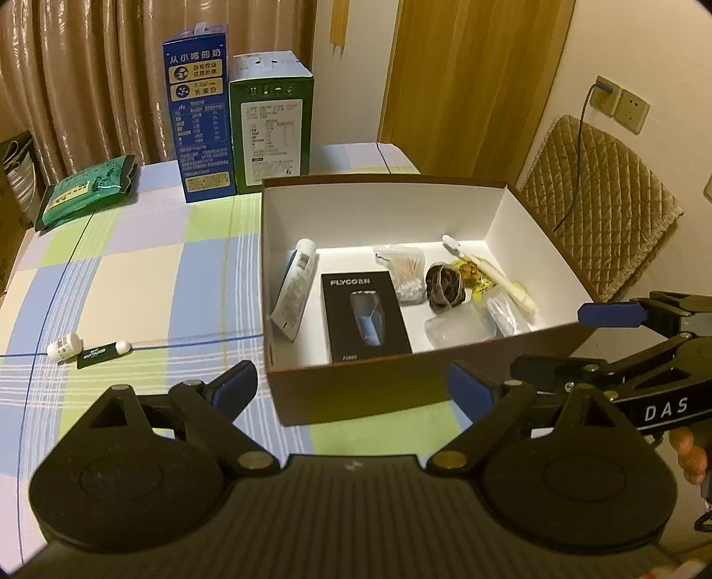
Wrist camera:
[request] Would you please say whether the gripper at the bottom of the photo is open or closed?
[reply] The gripper is open, with a wide gap between its two jaws.
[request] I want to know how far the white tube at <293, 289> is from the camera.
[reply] 36.7 centimeters
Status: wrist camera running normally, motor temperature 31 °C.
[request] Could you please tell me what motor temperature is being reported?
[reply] The reported motor temperature is 31 °C.
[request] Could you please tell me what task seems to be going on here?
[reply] Small items seem to be being packed into or taken out of an open box on a table.
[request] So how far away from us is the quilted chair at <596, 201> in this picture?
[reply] 60.9 centimeters
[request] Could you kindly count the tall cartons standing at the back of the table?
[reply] There are two tall cartons standing at the back of the table.
